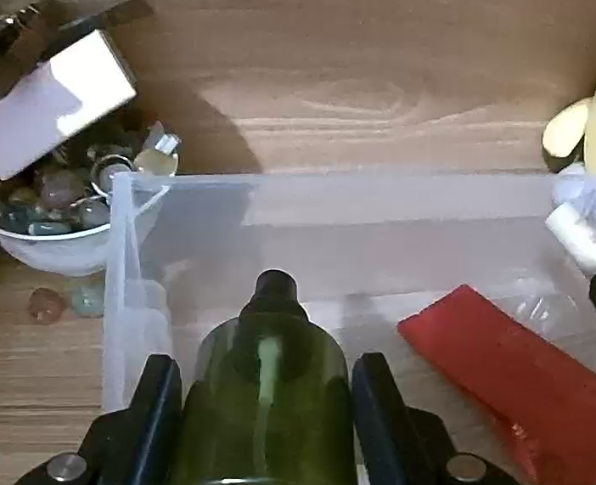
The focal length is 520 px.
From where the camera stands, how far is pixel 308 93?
1.009 ft

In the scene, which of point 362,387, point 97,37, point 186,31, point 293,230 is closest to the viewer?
point 362,387

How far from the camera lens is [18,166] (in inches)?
7.95

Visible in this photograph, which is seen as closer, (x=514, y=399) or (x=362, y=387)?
(x=362, y=387)

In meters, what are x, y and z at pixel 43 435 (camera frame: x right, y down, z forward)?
(-0.104, 0.080, 0.186)

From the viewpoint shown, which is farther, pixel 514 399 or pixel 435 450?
pixel 514 399

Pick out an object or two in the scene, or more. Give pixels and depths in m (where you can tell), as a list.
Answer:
- clear plastic bin (337, 199)
- green pump bottle (265, 437): 0.091 m

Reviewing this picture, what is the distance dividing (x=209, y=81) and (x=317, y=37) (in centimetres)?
6.7

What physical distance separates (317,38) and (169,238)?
0.152 m

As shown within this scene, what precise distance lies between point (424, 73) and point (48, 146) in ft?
0.757

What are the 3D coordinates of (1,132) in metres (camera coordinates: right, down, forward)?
(-0.126, -0.047, 0.193)

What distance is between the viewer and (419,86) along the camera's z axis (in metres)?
0.323

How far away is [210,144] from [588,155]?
262 mm

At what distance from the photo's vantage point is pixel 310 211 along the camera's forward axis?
22.2 centimetres

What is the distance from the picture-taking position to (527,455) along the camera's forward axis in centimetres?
18.9

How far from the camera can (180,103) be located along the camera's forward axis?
289 millimetres

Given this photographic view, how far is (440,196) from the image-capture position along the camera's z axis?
23.4 cm

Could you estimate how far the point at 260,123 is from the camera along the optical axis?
31.2 cm
